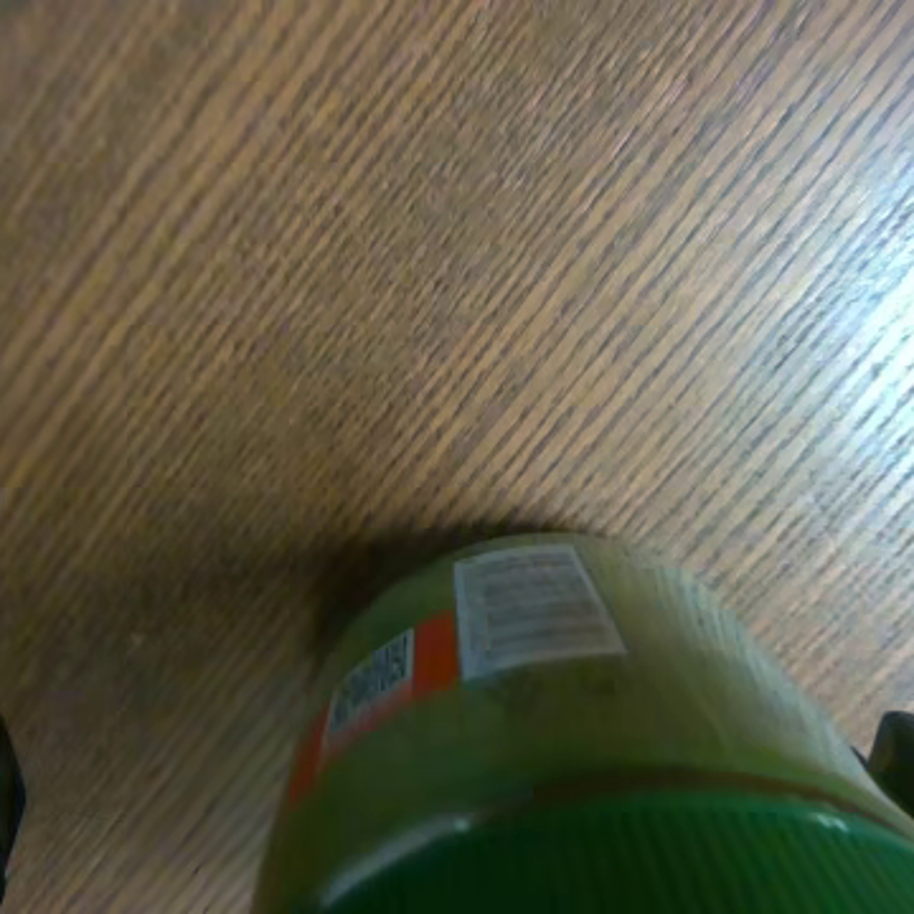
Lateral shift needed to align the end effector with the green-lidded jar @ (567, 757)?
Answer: 1.0 cm right
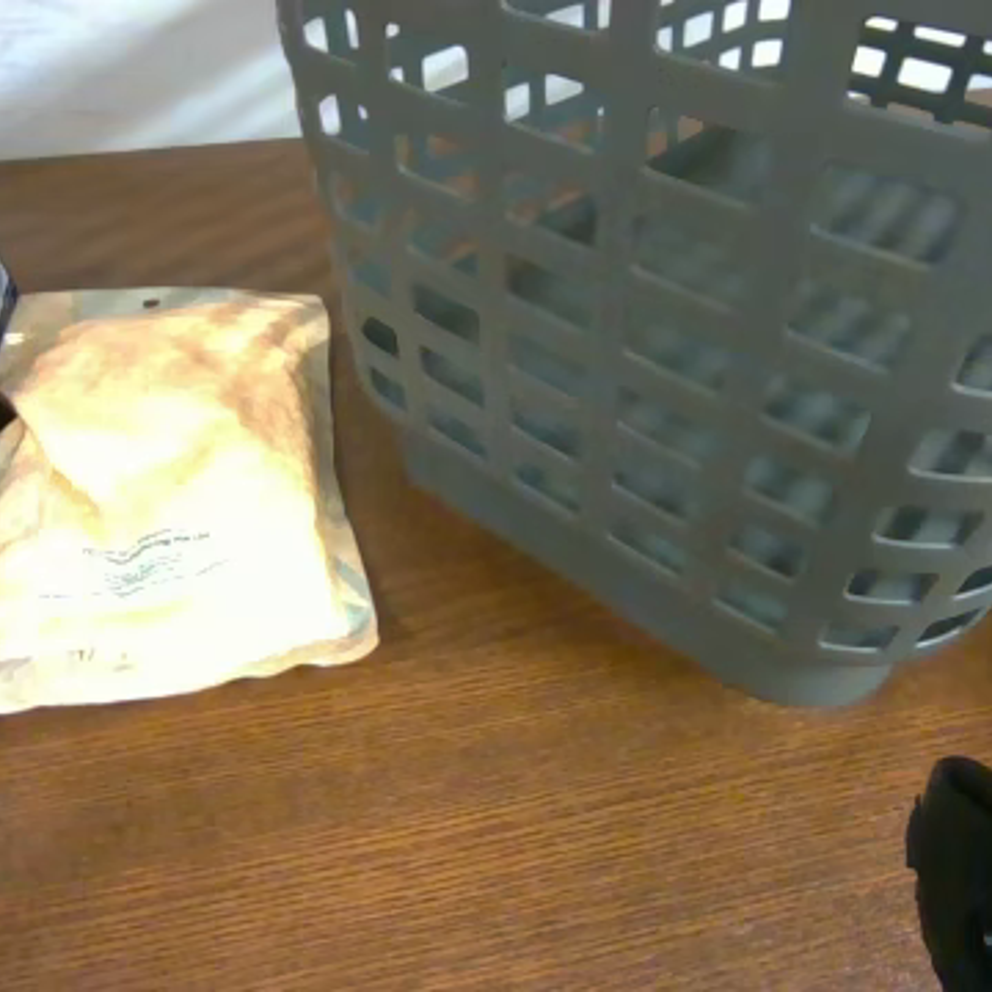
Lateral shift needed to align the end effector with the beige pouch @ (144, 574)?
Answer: 10.9 cm left
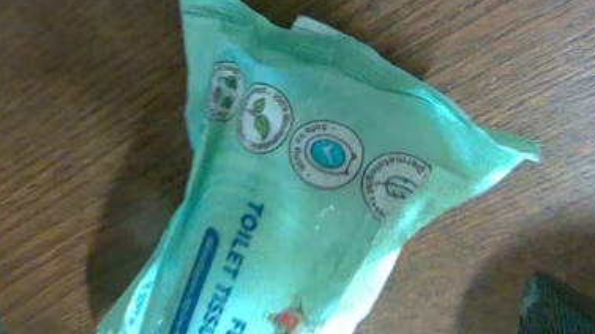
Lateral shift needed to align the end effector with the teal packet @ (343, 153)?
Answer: 1.6 cm right
